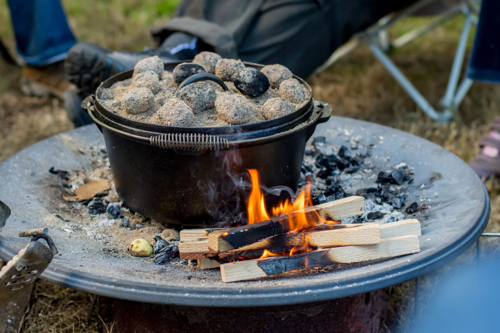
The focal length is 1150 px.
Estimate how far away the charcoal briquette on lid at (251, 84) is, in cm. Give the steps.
Endpoints: (238, 70), (262, 93)
Actual span ≈ 4.8 cm
Span in the image = √((262 − 238)² + (93 − 70)²) = 33 px
Depth = focal length × actual span / span in the image = 1150 × 4.8 / 33 = 167.3 cm
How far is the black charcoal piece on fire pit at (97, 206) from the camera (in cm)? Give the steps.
Endpoints: (87, 206), (107, 206)
Actual span ≈ 3.0 cm
Span in the image = 107 − 87 = 20 px
Depth = focal length × actual span / span in the image = 1150 × 3.0 / 20 = 172.5 cm
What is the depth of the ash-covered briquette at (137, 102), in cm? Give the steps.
Endpoints: (121, 100), (154, 100)
Actual span ≈ 4.6 cm
Span in the image = 154 − 121 = 33 px
Depth = focal length × actual span / span in the image = 1150 × 4.6 / 33 = 160.3 cm
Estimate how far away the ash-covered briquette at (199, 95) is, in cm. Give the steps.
Endpoints: (180, 99), (212, 86)
Actual span ≈ 4.8 cm
Span in the image = √((212 − 180)² + (99 − 86)²) = 35 px
Depth = focal length × actual span / span in the image = 1150 × 4.8 / 35 = 157.7 cm
